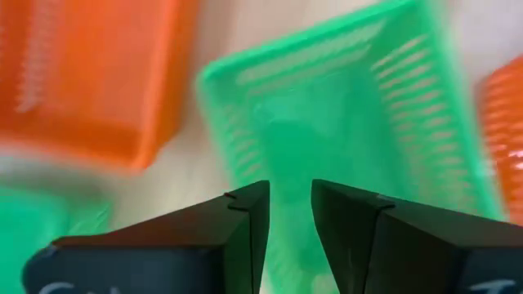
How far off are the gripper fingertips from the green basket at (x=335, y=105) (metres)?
0.106 m

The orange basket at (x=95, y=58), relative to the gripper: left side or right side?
left

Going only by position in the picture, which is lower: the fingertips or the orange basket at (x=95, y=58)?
the fingertips

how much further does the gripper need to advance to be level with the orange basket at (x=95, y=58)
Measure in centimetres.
10.1 cm

